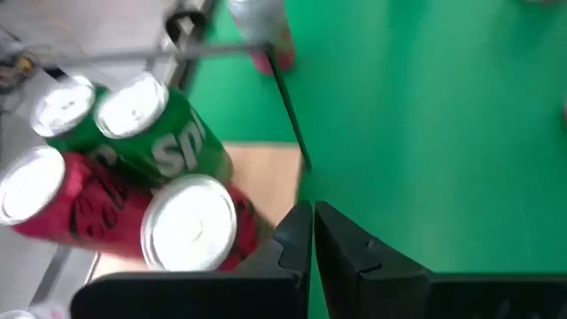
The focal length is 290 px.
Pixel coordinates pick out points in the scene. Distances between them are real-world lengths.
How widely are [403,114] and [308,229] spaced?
30.1 cm

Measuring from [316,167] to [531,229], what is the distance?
0.208 m

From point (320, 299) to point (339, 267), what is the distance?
22.4 centimetres

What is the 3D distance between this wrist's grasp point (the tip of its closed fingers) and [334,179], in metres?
0.216

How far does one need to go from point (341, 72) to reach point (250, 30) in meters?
0.131

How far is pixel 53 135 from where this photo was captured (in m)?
0.207

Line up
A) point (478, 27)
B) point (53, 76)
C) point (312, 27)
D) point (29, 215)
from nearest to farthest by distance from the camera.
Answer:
point (29, 215) → point (53, 76) → point (478, 27) → point (312, 27)

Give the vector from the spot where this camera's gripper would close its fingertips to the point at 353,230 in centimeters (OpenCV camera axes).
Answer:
(0.8, 0.0, -3.2)

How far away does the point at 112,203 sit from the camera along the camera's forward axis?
0.707ft

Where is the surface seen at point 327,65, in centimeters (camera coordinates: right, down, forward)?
(5.7, -13.5, 39.8)

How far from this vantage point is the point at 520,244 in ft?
0.829

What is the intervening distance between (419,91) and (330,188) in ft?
0.537

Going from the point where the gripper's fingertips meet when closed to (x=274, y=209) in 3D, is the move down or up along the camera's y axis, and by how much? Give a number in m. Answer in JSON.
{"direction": "down", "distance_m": 0.026}

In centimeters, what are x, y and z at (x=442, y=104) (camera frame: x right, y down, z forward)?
(18.3, -6.8, 33.2)

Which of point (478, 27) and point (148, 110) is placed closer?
point (148, 110)

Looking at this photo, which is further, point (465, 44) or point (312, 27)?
point (312, 27)

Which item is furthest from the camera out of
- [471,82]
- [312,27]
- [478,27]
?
[312,27]

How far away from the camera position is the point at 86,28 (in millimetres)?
2239

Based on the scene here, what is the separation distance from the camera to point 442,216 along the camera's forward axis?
277mm

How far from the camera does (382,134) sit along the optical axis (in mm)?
333

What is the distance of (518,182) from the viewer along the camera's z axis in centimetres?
27.6

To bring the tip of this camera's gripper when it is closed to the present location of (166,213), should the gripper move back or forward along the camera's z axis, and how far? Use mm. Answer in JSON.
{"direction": "forward", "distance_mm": 47}

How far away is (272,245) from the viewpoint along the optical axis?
0.069 m

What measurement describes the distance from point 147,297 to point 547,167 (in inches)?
14.36

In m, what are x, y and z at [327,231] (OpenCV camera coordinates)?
(0.012, 0.019, 0.080)

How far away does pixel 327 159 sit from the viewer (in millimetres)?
334
